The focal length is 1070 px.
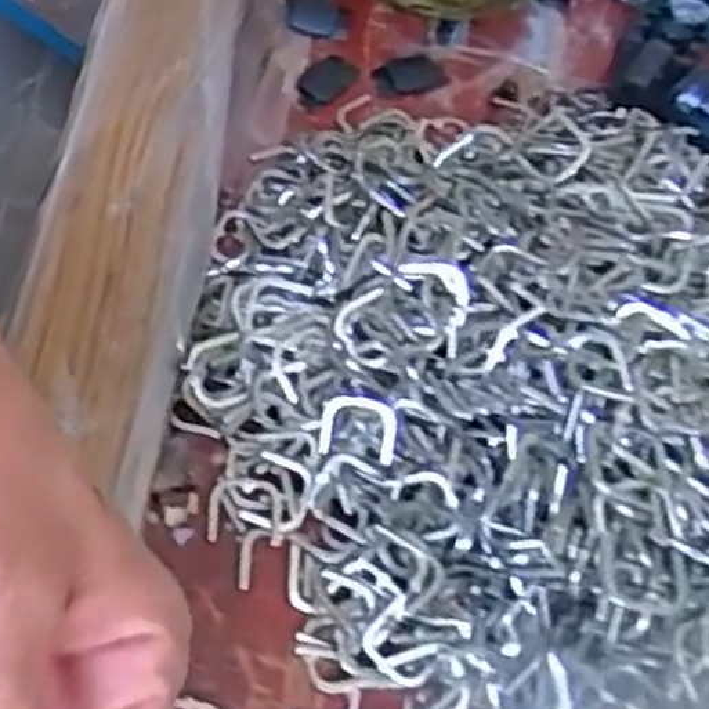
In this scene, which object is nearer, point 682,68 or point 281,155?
point 281,155

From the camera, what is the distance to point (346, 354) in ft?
0.915

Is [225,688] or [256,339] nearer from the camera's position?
[225,688]

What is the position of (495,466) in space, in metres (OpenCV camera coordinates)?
(0.033, 0.027, 0.267)

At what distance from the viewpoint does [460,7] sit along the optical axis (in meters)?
0.366

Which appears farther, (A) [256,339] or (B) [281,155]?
(B) [281,155]

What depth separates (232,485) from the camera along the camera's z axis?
0.907 ft

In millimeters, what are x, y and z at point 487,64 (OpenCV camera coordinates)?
(44, -100, 369)

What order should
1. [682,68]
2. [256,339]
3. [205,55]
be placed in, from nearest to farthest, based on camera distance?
[256,339]
[205,55]
[682,68]

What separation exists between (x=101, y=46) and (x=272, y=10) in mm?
66

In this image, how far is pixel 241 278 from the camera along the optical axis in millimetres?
290

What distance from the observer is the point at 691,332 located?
26.7 centimetres

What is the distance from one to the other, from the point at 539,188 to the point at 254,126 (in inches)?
3.71

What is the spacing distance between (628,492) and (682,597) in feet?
0.080

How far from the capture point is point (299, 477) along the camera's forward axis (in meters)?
0.278

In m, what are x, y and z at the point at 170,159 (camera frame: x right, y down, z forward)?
(-0.054, -0.057, 0.303)

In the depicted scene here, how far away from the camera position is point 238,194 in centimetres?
32.1

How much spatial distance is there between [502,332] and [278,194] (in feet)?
0.285

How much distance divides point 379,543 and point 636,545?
5.9 centimetres

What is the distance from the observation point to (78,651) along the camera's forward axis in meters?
0.183

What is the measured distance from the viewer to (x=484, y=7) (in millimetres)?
370

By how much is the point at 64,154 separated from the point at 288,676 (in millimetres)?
156

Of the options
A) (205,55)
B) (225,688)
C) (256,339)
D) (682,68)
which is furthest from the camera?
(682,68)
